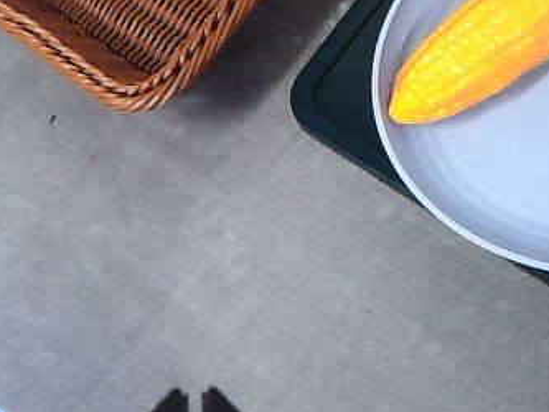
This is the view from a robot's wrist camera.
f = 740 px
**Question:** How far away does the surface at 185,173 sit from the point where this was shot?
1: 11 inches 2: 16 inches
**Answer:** 2

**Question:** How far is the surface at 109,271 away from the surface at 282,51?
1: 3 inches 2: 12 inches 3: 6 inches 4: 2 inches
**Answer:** 3

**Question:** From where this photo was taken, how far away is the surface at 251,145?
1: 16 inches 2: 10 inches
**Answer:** 1

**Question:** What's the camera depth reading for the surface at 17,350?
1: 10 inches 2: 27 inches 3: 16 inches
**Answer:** 3

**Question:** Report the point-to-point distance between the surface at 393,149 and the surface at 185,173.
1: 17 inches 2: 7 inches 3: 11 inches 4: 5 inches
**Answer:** 4

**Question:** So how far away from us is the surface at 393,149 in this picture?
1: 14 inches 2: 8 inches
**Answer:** 1

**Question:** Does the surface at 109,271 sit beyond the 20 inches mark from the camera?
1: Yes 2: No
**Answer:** 2

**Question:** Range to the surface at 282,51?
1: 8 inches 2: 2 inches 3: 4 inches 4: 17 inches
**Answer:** 4

